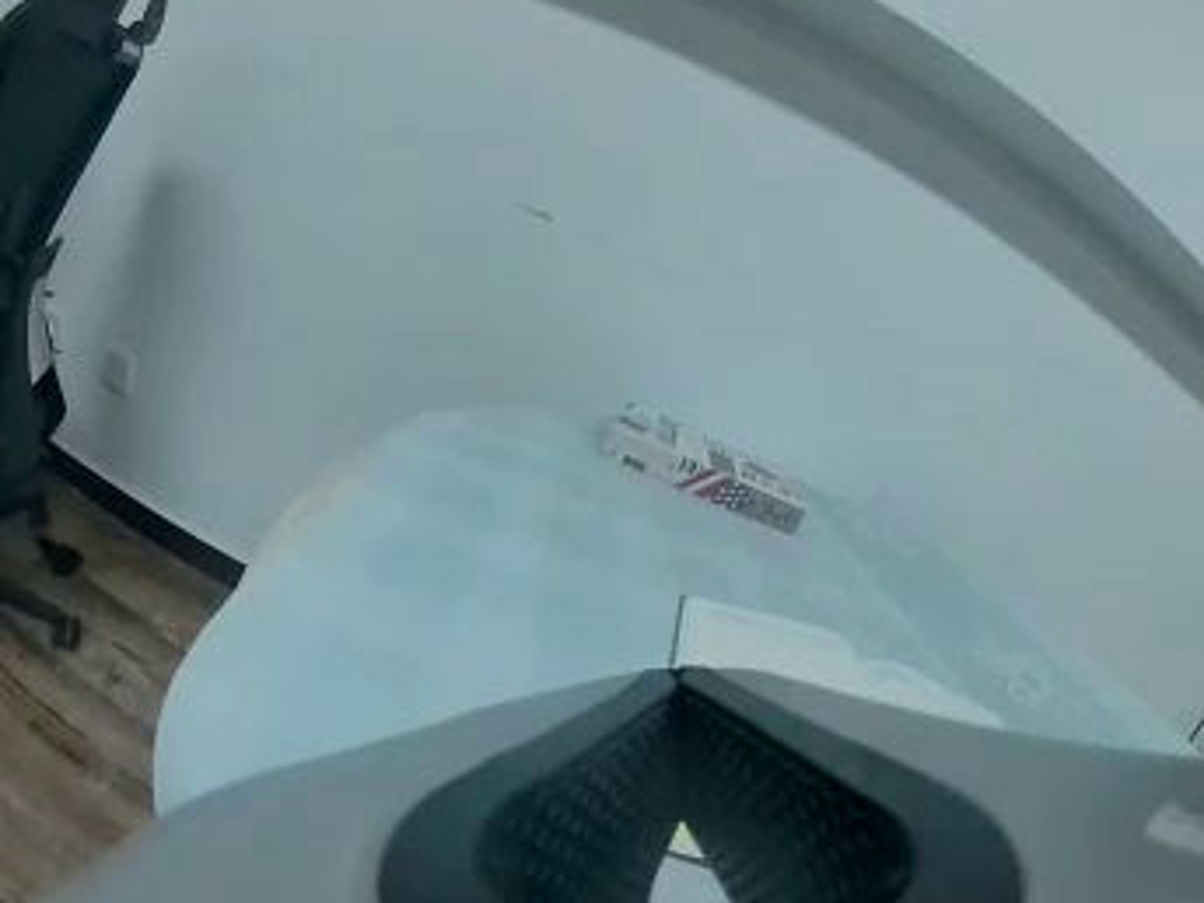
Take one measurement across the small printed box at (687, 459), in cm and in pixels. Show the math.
True size ≈ 25.0 cm
Opposite edges: (611, 426), (804, 510)
Size in the image = √((804 - 611)² + (510 - 426)²) = 210 px
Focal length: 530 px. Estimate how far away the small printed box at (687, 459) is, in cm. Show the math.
Distance = focal length × true size / size in the image = 530 × 25.0 / 210 = 63.1 cm
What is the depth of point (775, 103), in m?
0.810
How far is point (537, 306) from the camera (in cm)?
87.0
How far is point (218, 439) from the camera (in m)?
0.898
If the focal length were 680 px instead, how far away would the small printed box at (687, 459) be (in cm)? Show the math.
Distance = focal length × true size / size in the image = 680 × 25.0 / 210 = 81.0 cm
